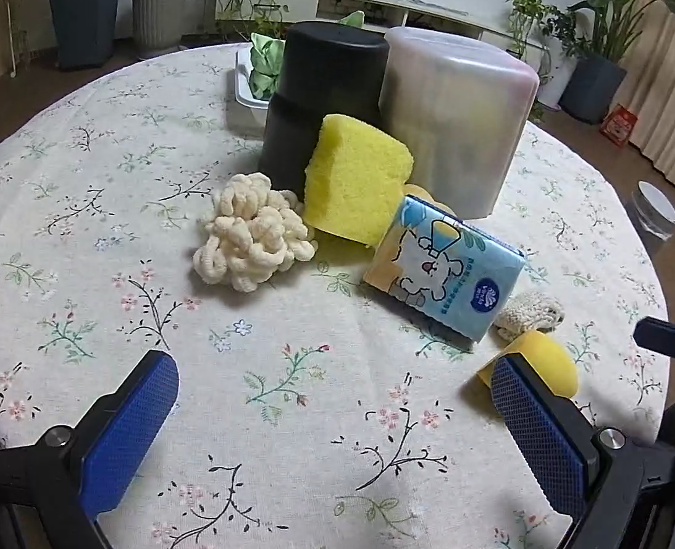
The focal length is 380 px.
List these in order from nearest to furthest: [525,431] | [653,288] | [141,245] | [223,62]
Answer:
[525,431], [141,245], [653,288], [223,62]

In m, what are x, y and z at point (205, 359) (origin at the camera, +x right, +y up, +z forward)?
(-0.063, -0.041, 0.172)

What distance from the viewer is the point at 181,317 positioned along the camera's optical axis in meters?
0.183

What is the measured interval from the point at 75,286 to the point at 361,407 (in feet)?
0.549

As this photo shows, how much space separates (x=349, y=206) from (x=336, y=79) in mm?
79

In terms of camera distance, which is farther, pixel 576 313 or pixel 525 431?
pixel 576 313

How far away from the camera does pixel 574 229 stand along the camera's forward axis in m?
0.314

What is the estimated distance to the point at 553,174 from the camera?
0.384 meters

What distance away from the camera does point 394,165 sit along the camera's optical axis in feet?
0.714

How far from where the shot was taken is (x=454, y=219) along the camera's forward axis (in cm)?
19.1

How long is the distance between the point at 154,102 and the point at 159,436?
1.084 feet

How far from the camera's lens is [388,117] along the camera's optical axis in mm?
246

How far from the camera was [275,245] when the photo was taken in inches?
7.41

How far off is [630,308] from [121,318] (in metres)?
0.370

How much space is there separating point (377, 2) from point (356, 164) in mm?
1904

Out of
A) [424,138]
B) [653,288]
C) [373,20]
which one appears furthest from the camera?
[373,20]

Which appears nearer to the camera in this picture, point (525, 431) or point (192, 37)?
point (525, 431)

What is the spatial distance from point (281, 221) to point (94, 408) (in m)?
0.142

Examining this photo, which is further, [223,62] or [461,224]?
[223,62]

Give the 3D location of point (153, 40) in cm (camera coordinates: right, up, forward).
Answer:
(-89.8, 112.0, 143.8)

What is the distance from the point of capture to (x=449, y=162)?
24.8cm

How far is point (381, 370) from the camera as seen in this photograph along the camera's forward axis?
0.610 ft

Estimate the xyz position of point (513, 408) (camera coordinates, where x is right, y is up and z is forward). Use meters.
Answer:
(0.049, -0.039, 0.095)
